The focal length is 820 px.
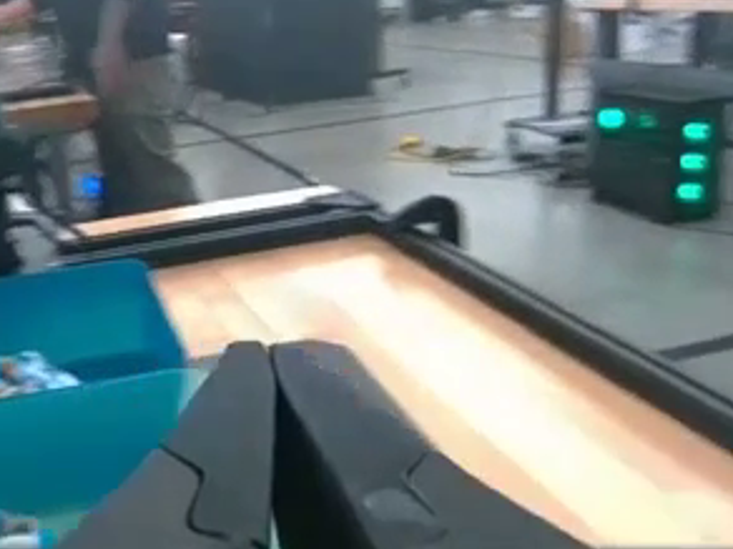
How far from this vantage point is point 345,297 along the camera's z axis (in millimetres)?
664

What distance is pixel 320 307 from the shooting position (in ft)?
2.13

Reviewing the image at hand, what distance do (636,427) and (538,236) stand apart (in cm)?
319.3

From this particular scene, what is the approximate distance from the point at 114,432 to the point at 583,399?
0.908 feet

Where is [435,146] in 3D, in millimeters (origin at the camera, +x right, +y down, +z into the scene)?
(375, -752, 4851)

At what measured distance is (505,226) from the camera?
377.2 centimetres

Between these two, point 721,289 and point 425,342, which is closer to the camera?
point 425,342

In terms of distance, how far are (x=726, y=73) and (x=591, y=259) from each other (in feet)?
3.60

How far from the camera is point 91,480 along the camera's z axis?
39.8cm

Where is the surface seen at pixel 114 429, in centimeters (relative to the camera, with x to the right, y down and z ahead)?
(-12.8, 7.9, 39.4)

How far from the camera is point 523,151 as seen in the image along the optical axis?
471.1 cm

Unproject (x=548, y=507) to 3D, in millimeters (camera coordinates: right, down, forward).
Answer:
(84, 112, 414)

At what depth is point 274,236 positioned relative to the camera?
78.5cm

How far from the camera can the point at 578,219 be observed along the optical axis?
3809 millimetres

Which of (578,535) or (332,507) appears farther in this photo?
(578,535)

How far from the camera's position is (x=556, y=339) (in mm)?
576

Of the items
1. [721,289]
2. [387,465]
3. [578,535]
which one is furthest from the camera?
[721,289]

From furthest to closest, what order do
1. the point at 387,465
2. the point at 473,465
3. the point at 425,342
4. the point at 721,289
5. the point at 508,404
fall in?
the point at 721,289, the point at 425,342, the point at 508,404, the point at 473,465, the point at 387,465

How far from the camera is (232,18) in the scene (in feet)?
17.90

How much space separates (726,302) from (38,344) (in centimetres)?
277.4

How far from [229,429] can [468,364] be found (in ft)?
1.58

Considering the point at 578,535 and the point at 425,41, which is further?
the point at 425,41

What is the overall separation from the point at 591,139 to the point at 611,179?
240mm
